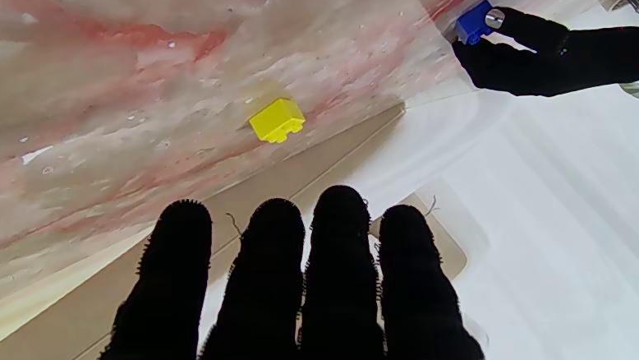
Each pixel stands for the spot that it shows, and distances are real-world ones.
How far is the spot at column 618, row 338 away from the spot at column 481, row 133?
0.341 m
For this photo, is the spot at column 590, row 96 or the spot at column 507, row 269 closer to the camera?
The spot at column 507, row 269
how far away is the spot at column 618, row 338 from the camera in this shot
0.621 m
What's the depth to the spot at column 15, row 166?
0.225 m
